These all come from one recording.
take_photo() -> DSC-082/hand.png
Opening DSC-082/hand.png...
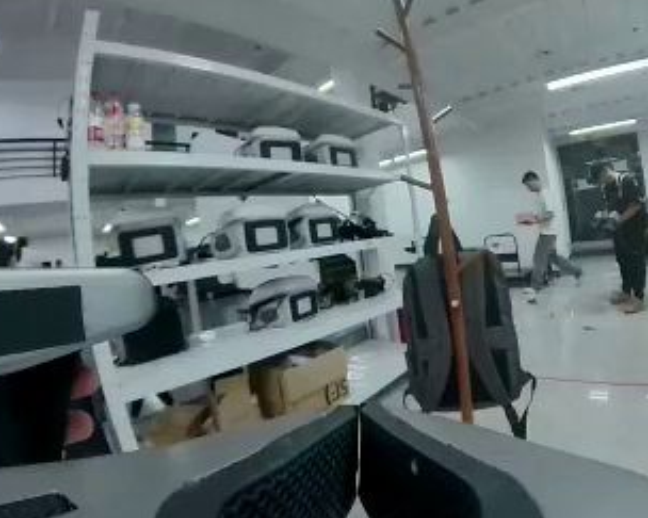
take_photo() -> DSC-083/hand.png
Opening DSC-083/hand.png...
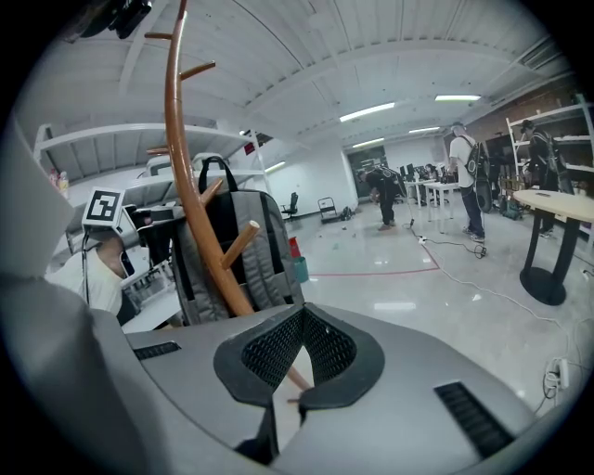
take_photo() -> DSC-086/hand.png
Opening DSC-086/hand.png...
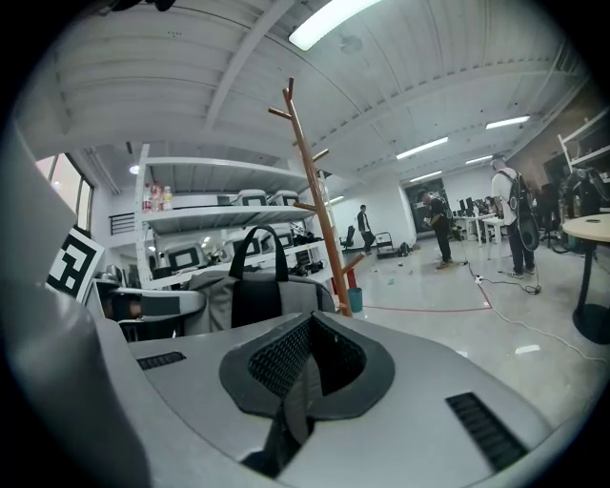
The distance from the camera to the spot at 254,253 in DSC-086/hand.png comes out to 3.8 ft.
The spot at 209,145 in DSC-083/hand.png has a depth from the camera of 3.6 ft.
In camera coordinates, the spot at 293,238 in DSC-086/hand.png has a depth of 5.7 ft.
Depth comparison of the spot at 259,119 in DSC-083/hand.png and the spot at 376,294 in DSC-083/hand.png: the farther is the spot at 259,119 in DSC-083/hand.png.
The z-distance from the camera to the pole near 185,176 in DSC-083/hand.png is 0.5 ft.
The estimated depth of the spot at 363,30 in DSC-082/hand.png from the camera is 8.0 ft.
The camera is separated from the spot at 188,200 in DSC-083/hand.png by 0.5 ft.
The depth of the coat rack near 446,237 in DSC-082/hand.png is 2.4 ft.
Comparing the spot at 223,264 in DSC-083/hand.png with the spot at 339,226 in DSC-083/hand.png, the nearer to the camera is the spot at 223,264 in DSC-083/hand.png.
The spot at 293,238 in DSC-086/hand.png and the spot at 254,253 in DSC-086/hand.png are 2.2 ft apart.
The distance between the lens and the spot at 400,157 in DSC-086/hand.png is 8.1 ft.
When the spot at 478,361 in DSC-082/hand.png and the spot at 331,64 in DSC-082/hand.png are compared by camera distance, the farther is the spot at 331,64 in DSC-082/hand.png.
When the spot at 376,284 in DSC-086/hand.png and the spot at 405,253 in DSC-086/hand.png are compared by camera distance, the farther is the spot at 405,253 in DSC-086/hand.png.
